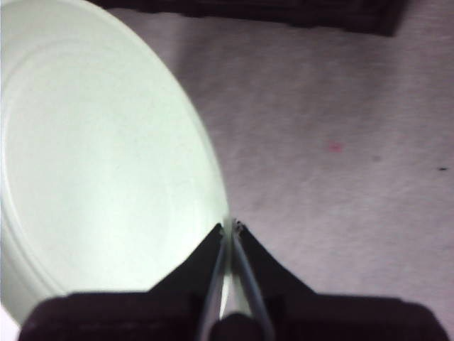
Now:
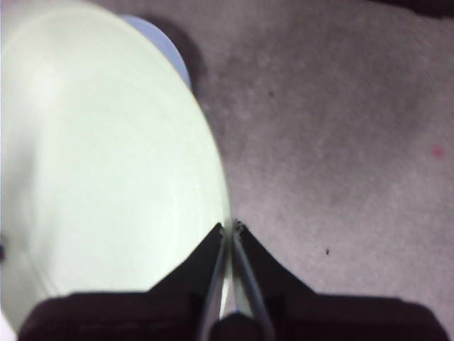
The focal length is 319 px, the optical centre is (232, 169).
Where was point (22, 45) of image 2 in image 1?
out of view
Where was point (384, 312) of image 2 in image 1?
on the gripper
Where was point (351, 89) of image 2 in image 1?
[252, 101]
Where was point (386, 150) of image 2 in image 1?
[292, 152]
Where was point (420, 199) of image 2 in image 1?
[329, 192]
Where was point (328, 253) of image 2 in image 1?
hidden
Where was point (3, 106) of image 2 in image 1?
out of view
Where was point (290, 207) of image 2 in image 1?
hidden
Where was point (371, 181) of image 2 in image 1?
[285, 183]
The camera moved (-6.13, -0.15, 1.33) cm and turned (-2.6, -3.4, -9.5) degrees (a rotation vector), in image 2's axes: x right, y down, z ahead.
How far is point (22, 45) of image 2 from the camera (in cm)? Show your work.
Same point in image 1: out of view, so can't triangulate
Estimated depth ≈ 15.4 cm
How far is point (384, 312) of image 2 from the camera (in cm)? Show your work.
Same point in image 1: it moves with the camera, so can't triangulate
Estimated depth ≈ 5.6 cm
